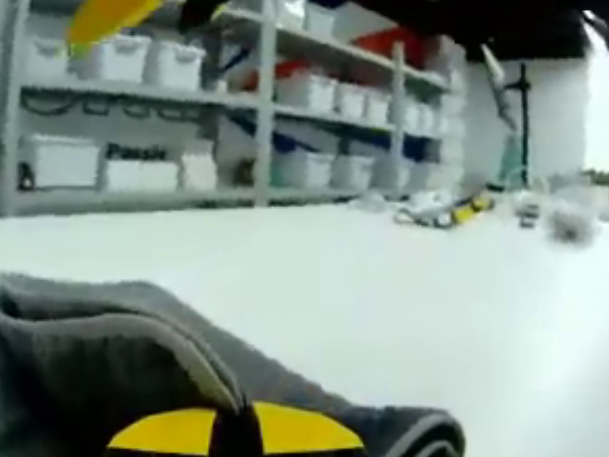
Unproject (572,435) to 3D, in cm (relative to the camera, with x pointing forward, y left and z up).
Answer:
(22.0, -17.5, -12.9)

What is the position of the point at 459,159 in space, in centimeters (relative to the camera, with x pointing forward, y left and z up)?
(516.9, -192.9, 81.3)

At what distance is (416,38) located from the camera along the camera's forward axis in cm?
492.4

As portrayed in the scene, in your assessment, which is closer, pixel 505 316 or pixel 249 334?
pixel 249 334

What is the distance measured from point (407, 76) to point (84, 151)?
3.046 meters

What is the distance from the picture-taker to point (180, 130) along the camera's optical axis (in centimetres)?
305.9

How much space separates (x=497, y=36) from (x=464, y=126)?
4.182ft

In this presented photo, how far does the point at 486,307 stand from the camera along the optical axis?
482mm

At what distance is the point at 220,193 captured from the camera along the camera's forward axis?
2781 millimetres

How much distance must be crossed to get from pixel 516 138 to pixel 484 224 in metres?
1.007

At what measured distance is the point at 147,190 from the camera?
100.16 inches

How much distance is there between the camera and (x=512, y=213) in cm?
143.7

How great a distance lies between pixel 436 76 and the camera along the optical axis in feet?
14.342

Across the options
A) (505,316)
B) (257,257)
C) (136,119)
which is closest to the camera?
(505,316)

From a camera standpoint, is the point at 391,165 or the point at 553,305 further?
the point at 391,165

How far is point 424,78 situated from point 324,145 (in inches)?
48.71

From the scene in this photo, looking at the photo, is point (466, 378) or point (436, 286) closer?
point (466, 378)

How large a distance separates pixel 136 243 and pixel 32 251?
18.8 centimetres

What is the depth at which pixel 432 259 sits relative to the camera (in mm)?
744

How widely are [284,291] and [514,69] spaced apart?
19.554ft

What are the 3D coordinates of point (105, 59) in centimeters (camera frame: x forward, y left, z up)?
(205.7, 103.5, 90.3)

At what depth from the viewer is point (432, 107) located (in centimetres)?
449.1

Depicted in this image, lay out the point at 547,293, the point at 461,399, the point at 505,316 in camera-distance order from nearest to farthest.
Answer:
the point at 461,399 < the point at 505,316 < the point at 547,293
